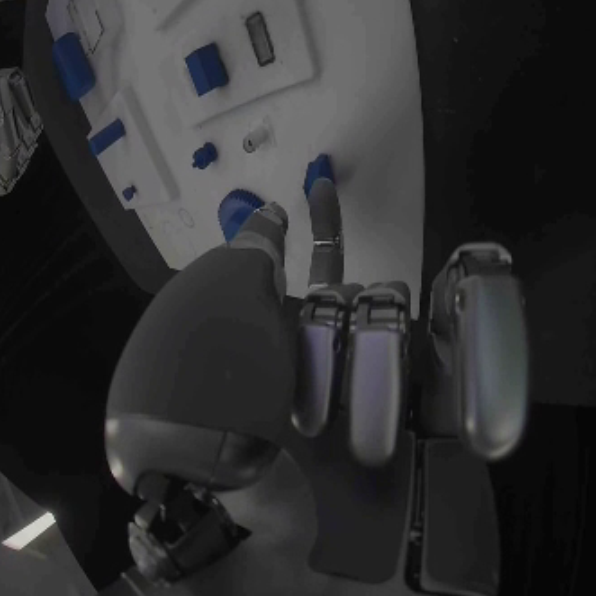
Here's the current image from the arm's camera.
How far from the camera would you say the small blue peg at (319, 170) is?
around 131 millimetres
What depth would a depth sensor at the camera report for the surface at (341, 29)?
around 86 millimetres
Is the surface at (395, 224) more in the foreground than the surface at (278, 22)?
no
